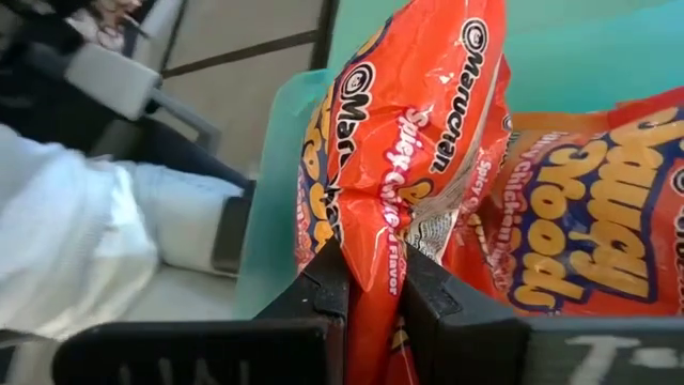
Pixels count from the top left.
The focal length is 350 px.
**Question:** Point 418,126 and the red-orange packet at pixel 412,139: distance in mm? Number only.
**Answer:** 4

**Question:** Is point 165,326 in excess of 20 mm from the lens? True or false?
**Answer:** True

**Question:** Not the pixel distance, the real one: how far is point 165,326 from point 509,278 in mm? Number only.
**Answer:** 134

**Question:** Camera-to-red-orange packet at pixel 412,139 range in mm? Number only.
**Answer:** 88

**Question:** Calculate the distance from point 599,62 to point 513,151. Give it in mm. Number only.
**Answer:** 87

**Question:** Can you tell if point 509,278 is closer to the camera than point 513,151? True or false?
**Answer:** True

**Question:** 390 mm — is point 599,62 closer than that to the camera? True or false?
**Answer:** True

